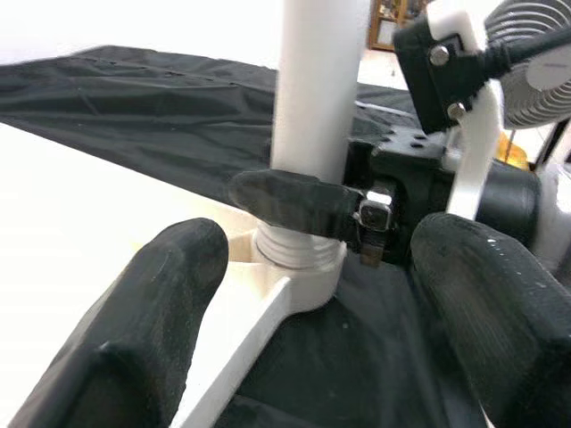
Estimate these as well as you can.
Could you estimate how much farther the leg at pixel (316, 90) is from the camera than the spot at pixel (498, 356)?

roughly 82 millimeters

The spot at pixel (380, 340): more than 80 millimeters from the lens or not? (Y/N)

Y

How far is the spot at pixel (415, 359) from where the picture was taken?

roughly 179 millimeters

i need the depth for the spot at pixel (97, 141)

roughly 372 millimeters

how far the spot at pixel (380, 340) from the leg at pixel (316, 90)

roughly 130 millimeters

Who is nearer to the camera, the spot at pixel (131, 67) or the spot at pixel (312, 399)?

the spot at pixel (312, 399)

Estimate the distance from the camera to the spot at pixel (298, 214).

roughly 149 millimeters

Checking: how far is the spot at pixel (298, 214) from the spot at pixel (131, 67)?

roughly 583 millimeters

